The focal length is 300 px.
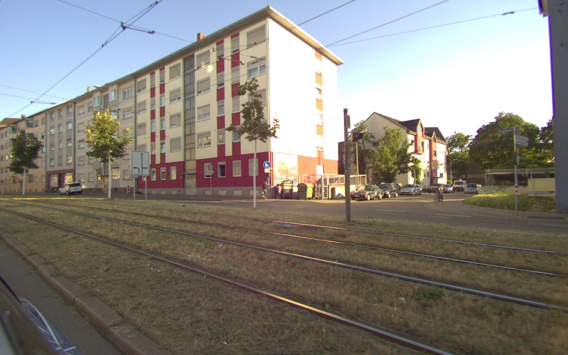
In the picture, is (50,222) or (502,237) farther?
(50,222)

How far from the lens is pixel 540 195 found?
18647mm

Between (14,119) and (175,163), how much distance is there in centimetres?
7314

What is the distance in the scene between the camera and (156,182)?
36.3 meters

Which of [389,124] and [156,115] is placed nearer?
[156,115]

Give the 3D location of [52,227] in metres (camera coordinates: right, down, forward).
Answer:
(-6.42, 1.41, 8.34)

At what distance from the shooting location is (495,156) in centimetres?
4387

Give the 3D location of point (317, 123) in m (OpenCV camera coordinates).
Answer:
(4.20, -5.63, 32.29)

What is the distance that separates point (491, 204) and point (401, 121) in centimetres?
4422

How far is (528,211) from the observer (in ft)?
46.2

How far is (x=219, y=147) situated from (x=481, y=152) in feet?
129

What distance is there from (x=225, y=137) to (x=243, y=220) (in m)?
20.3

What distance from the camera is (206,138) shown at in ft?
101

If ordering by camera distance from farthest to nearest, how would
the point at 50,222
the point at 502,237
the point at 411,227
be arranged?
the point at 50,222 → the point at 411,227 → the point at 502,237

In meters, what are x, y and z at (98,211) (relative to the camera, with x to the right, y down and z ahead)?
(-7.76, 1.46, 12.62)

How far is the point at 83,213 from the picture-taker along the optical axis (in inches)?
461

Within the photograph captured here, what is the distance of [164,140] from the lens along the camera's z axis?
116 ft

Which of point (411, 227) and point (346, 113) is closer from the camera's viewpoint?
point (411, 227)

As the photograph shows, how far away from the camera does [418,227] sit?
7.53 meters

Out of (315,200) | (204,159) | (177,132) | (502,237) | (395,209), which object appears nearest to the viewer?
(502,237)

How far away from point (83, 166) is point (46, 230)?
47808mm

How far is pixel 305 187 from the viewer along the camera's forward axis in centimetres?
2511

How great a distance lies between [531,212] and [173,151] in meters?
31.8
